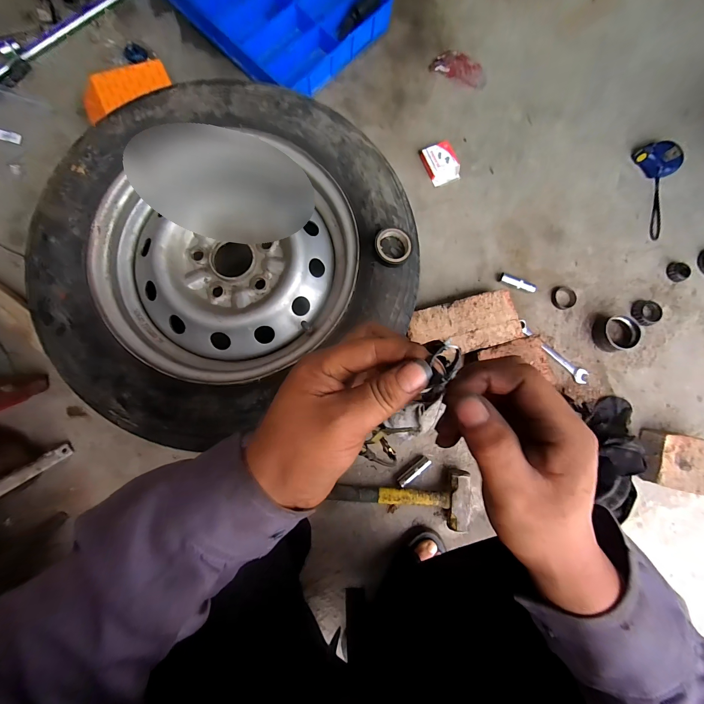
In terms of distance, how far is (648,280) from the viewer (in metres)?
0.72

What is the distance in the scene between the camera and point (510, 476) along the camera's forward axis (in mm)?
162

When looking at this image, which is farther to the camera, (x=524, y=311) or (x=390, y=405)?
(x=524, y=311)

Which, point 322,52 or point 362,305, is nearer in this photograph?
point 362,305

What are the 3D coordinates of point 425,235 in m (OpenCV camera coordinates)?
(0.168, -0.266, 0.717)

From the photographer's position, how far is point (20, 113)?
681 mm

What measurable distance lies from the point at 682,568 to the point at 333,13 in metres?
1.46

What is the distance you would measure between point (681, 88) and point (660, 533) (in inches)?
41.42

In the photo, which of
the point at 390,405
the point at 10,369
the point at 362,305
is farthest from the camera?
the point at 10,369

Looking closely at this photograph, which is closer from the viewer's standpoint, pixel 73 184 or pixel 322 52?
pixel 73 184

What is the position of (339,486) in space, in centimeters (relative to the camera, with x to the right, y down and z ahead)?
(-2.6, 27.3, 63.9)

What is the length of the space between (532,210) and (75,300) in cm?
90.3

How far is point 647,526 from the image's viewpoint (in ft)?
2.20

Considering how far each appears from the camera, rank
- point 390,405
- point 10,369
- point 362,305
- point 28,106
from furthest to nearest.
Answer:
point 28,106, point 10,369, point 362,305, point 390,405

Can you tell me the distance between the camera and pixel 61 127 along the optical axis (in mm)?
654

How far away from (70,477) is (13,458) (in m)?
0.11

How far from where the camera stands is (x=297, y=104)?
0.51 m

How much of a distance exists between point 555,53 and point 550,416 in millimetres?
1025

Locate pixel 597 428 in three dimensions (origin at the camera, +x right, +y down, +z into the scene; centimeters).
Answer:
(49.9, 15.6, 64.1)

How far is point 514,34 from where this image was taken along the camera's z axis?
0.76 meters

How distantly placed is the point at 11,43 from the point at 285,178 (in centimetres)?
74.6

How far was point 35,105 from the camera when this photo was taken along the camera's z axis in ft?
2.27

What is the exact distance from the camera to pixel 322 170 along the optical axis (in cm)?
51.4
